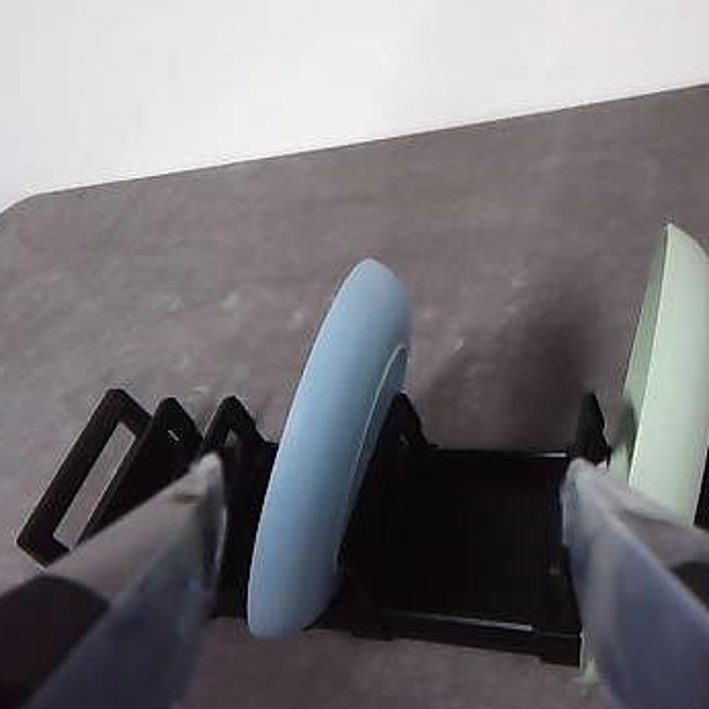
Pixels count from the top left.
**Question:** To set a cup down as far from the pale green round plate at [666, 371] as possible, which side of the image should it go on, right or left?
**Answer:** left

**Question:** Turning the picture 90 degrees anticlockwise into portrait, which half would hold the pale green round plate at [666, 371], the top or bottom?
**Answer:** top

